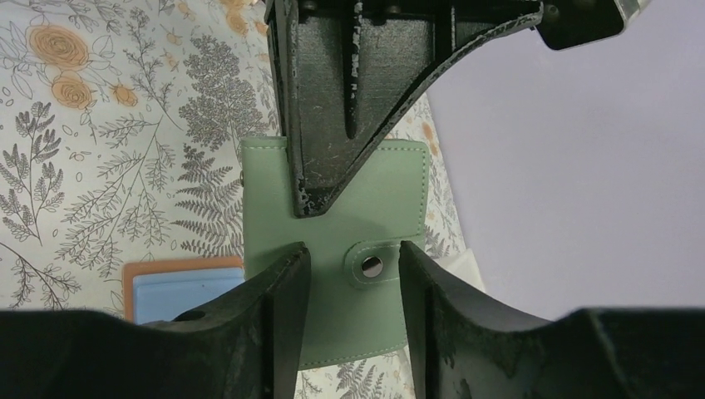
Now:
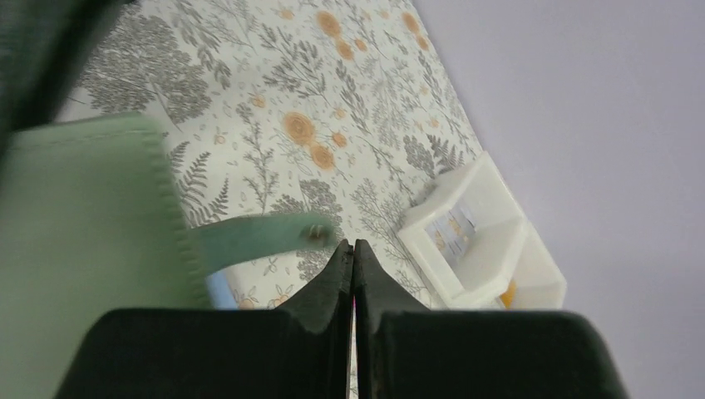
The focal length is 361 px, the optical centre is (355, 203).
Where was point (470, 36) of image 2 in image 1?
[473, 154]
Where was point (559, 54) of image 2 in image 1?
[541, 186]
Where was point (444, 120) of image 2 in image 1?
[439, 215]
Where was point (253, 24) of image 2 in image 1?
hidden
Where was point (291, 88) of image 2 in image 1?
hidden
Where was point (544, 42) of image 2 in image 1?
[530, 174]
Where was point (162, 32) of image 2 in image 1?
[248, 92]
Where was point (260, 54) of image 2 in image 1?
hidden
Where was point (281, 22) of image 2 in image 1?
hidden
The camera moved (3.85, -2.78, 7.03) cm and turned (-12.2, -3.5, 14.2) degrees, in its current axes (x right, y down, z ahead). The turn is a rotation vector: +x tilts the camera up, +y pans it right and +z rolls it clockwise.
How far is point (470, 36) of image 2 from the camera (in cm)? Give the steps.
In image 1: (473, 154)
Lens distortion: small
Corrected for the turn = (473, 154) rotated by (12.2, 3.5, -14.2) degrees = (479, 37)
Parallax in x = 479 - 470 = 9 px, too small to triangulate
Depth: about 60.6 cm
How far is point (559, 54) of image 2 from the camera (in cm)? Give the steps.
In image 1: (541, 186)
Lens distortion: small
Corrected for the turn = (541, 186) rotated by (12.2, 3.5, -14.2) degrees = (559, 53)
Parallax in y = 53 - 54 = -1 px, too small to triangulate
Depth: about 53.0 cm
